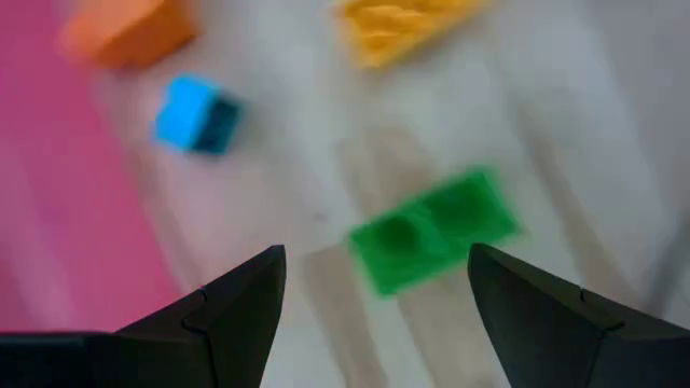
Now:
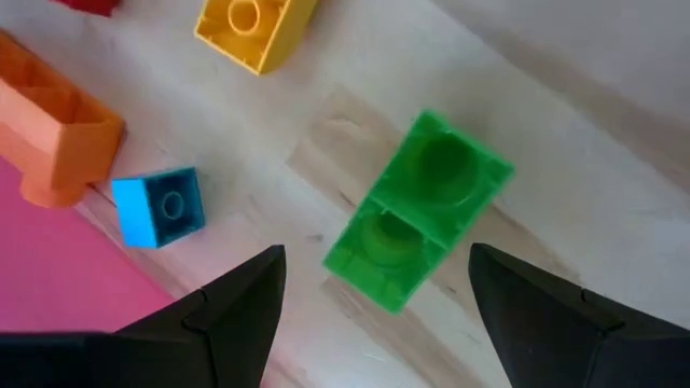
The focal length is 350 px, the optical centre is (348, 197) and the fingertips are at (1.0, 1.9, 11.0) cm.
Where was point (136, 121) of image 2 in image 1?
[215, 37]
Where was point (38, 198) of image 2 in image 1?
[83, 46]
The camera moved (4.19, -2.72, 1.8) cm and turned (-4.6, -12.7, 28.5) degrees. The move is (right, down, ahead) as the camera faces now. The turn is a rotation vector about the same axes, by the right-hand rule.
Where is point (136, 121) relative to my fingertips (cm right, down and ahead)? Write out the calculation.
Match in image 1: (215, 37)
Lens distortion: small
With the camera's turn undone = (215, 37) rotated by (4.6, 12.7, -28.5) degrees = (230, 79)
Shift in x = 230 − 136 = 94 px
Pixels from centre = 230 − 348 = -118 px
Depth = (focal length × move right − pixels from centre × move ahead) ÷ shift = (350 × 4.19 − (-118) × 1.8) ÷ 94 = (1466.5 − (-212.4)) ÷ 94 = 1678.9 ÷ 94 = 17.9 cm
Right of the camera = (x − centre x) × depth ÷ focal length = (136 − 348) × 17.9 ÷ 350 = -10.8 cm
Down from the camera = (y − centre y) × depth ÷ focal length = (121 − 197) × 17.9 ÷ 350 = -3.9 cm
From the fingertips = (right, down, depth) − fingertips = (-10.8, -3.9, 17.9) − (1.0, 1.9, 11.0) = (-11.8, -5.8, 6.9) cm
Would closing now pinch that exact spot? no
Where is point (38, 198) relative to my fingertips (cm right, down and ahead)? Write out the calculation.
Match in image 1: (83, 46)
Lens distortion: small
With the camera's turn undone = (83, 46) rotated by (4.6, 12.7, -28.5) degrees = (144, 149)
Shift in x = 144 − 38 = 106 px
Pixels from centre = 144 − 348 = -204 px
Depth = (focal length × move right − pixels from centre × move ahead) ÷ shift = (350 × 4.19 − (-204) × 1.8) ÷ 106 = (1466.5 − (-367.2)) ÷ 106 = 1833.7 ÷ 106 = 17.3 cm
Right of the camera ≈ -15.5 cm
Down from the camera ≈ 0.1 cm
From the fingertips = (right, down, depth) − fingertips = (-15.5, 0.1, 17.3) − (1.0, 1.9, 11.0) = (-16.5, -1.8, 6.3) cm
Would closing now pinch that exact spot? no
